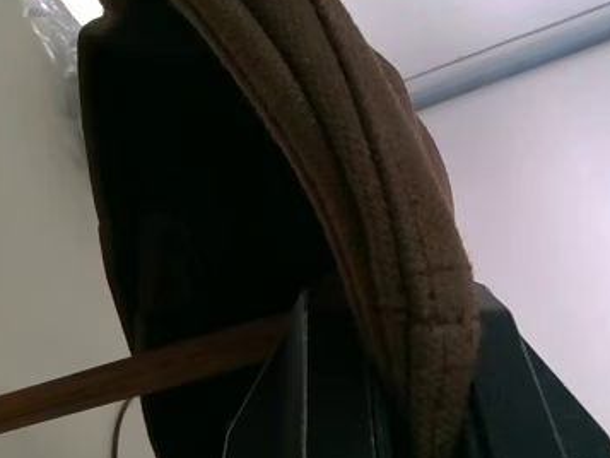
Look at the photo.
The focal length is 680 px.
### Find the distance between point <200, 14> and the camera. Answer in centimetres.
7.9 centimetres.

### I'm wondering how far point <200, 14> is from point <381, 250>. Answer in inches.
1.4 inches.

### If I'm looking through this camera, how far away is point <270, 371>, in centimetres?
6.7 centimetres.

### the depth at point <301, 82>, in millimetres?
74 millimetres.

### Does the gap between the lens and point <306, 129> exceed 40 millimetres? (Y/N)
Y.

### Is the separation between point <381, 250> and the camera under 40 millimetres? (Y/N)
N.

